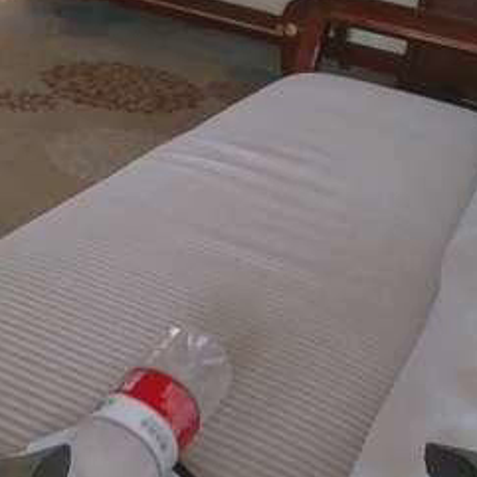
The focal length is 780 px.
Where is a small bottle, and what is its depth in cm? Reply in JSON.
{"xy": [131, 440], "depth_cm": 47.5}
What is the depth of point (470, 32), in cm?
147.7
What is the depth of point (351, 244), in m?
0.879
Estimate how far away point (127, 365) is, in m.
0.634
